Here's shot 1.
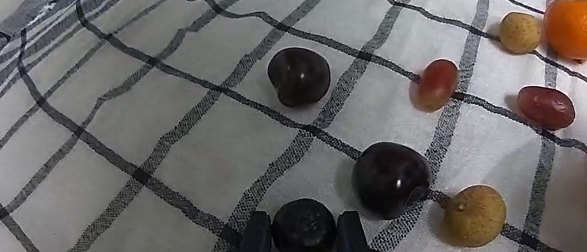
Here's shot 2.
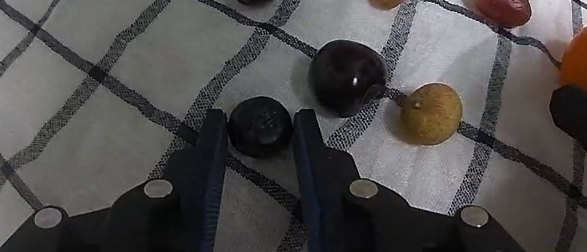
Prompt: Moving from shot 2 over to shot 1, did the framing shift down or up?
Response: up

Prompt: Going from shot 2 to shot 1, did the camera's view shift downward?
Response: no

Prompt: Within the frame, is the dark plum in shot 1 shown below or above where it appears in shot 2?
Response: below

